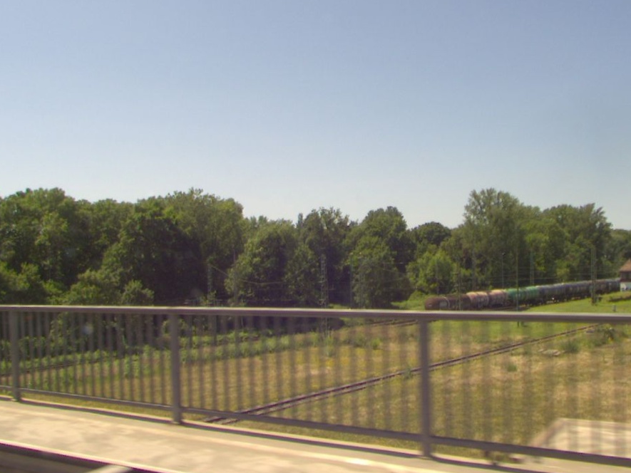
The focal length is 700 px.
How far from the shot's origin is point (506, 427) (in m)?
41.4

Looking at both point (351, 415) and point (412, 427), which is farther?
point (351, 415)

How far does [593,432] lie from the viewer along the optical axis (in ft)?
130

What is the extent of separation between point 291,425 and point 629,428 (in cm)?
1983

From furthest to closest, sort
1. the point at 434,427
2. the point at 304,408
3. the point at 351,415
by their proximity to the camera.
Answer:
the point at 304,408 > the point at 351,415 > the point at 434,427

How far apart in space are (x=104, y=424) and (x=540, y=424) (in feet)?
89.8

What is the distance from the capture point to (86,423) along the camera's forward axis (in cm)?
4500

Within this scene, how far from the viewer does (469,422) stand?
4226cm

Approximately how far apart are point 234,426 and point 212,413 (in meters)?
4.87

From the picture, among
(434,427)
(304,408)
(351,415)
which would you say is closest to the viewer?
(434,427)

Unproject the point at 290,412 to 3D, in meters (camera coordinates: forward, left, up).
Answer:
(46.94, 1.71, -11.54)

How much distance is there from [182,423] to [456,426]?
17938mm

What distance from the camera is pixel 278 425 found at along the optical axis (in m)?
42.7

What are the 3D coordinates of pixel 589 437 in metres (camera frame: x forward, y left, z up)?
(38.60, -15.22, -10.74)

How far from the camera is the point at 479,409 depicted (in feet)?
153

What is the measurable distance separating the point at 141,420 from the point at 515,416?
24.4 metres

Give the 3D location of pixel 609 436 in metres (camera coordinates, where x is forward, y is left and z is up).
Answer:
(38.55, -16.31, -10.68)

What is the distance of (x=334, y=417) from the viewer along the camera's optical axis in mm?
44278

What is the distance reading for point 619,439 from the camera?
37895 millimetres

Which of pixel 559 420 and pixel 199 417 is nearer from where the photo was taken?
pixel 559 420

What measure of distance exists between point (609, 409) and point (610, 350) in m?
32.9

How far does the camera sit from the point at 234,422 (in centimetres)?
4465

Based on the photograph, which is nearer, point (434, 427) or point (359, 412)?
point (434, 427)
